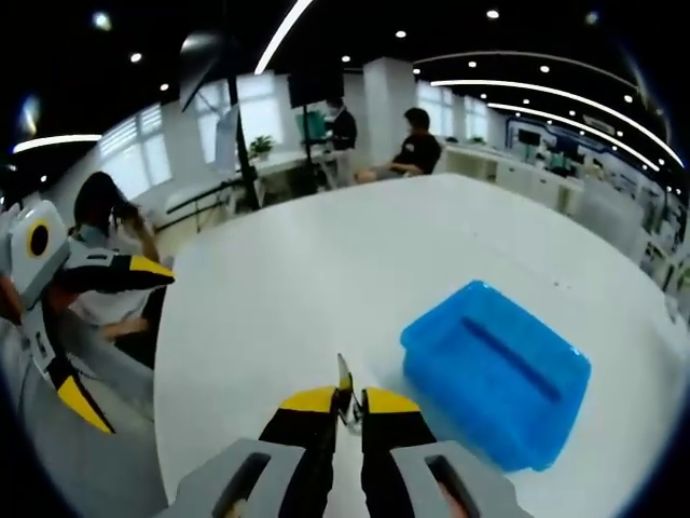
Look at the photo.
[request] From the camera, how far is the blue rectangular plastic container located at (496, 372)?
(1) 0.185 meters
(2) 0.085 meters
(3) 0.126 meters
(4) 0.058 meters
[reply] 1
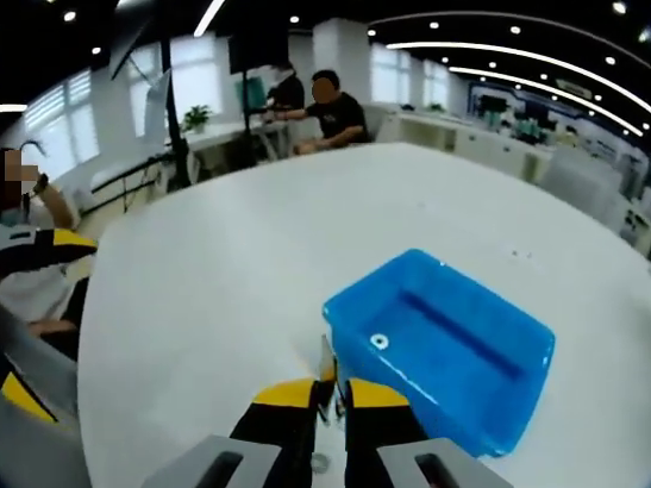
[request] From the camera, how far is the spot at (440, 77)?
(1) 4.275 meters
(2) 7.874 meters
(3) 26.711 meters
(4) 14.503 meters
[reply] 1
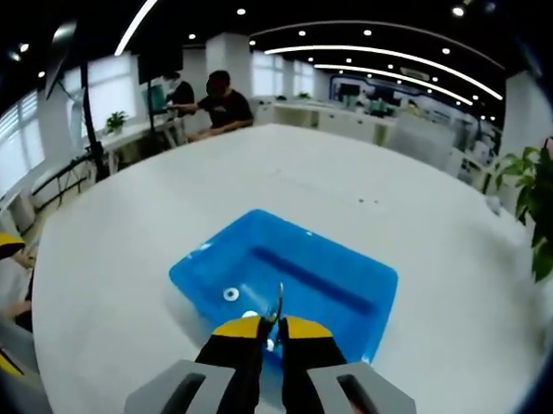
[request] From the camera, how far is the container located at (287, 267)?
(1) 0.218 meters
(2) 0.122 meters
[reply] 1
